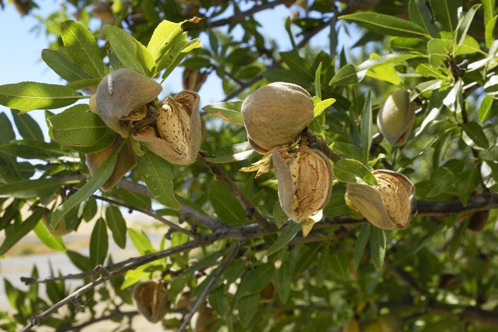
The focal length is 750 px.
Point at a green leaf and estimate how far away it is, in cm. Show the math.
Location: (386, 25)
Edge pixels: (340, 17), (429, 35)
Size in pixels = sqrt((429 - 340)^2 + (35 - 17)^2) = 91 px
Actual size: about 5.2 cm
Depth = focal length * actual size / size in pixels = 750 * 5.2 / 91 = 42.9 cm
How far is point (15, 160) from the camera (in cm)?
47.0
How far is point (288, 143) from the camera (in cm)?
33.6
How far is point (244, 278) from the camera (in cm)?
48.4
